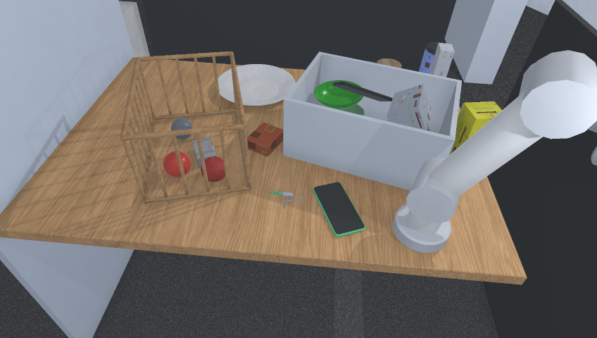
Prompt: Please tell me whether pixel (284, 215) or pixel (567, 44) is farther from the camera.
A: pixel (284, 215)
B: pixel (567, 44)
Response: B: pixel (567, 44)

Prompt: which one closer to camera, the bowl located at (336, 96) or the box located at (410, 108)?
A: the box
B: the bowl
Response: A: the box

Prompt: Is pixel (515, 18) or is the ball located at (181, 125) the farther one from the camera?
A: the ball located at (181, 125)
B: pixel (515, 18)
Response: B: pixel (515, 18)

Prompt: Camera-to-pixel (13, 270) range?
A: 1716mm
B: 3317mm
C: 459mm
D: 888mm
Response: D: 888mm

Prompt: Could you estimate how far the phone located at (362, 91) is from the camera?
A: 932mm
B: 2015mm
Response: A: 932mm

Prompt: How much distance separates the camera from pixel (434, 127)?
A: 1941mm
B: 1071mm
Response: B: 1071mm

Prompt: What's the straight distance from the box located at (410, 108) over to the ball located at (181, 125)?
A: 285mm
B: 402mm
C: 567mm
Response: C: 567mm

Prompt: i need the depth for pixel (434, 70)
A: 2298mm
B: 1077mm
Response: B: 1077mm

